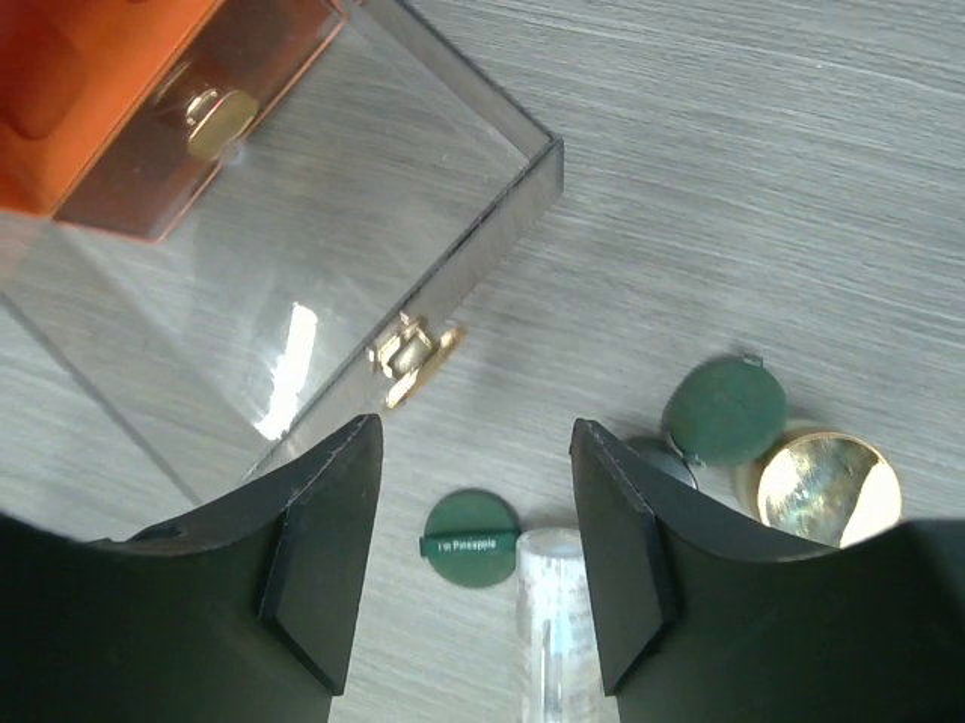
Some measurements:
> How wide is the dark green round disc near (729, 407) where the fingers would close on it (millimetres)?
Somewhere near 53mm.
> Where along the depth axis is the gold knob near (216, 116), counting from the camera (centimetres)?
Somewhere near 27.1cm.
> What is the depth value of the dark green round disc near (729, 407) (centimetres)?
About 26.5cm.
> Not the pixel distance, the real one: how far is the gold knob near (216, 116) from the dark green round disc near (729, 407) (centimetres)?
Approximately 27.0cm.
